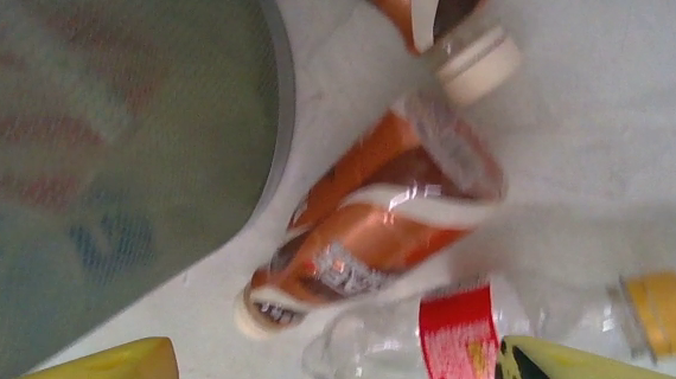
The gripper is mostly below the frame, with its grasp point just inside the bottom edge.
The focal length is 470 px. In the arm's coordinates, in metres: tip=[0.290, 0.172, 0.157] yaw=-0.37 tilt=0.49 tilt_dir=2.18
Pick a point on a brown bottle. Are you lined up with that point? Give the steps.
Brown bottle: at (382, 207)
Going straight down, the gripper lands at: (431, 239)
Gap right in the image ≈ -0.017 m
Gap up in the image ≈ 0.012 m
Image right, in the arm's axes = (cos(yaw), sin(yaw)) = (cos(-0.37), sin(-0.37)) = (0.932, -0.362)
Image up, in the arm's axes = (-sin(yaw), cos(yaw)) = (0.362, 0.932)
Move = gap right · image right + gap up · image up = -0.017 · (0.932, -0.362) + 0.012 · (0.362, 0.932) = (-0.011, 0.017) m
New position = tip + move = (0.290, 0.172) + (-0.011, 0.017) = (0.279, 0.189) m
Distance to move = √((-0.011)² + 0.017²) = 0.02025 m
Lined up (within 0.02 m)? 0.02025 ≥ 0.02, so no
